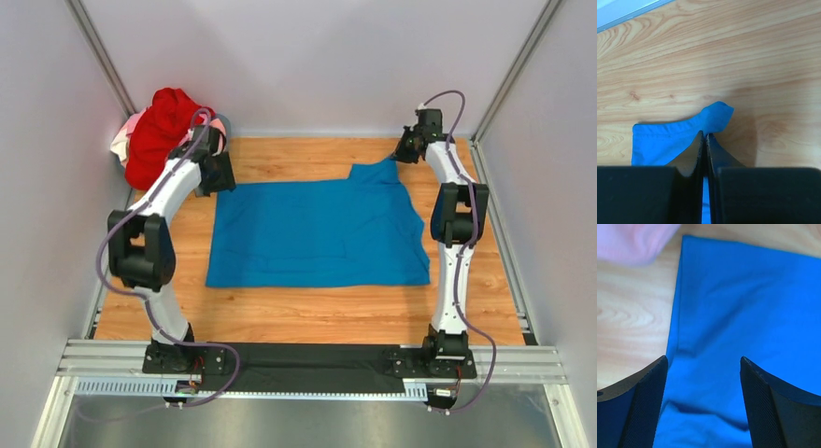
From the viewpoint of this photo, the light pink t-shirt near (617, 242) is fourteen centimetres away.
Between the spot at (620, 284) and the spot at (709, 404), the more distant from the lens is the spot at (709, 404).
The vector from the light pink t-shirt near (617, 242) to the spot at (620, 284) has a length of nine centimetres.
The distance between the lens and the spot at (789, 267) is twenty-three centimetres.
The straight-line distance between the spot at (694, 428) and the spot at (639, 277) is twenty-five centimetres.
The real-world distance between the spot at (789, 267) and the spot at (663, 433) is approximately thirty-two centimetres.
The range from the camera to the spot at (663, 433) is thirty centimetres.
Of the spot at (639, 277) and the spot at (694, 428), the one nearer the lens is the spot at (639, 277).
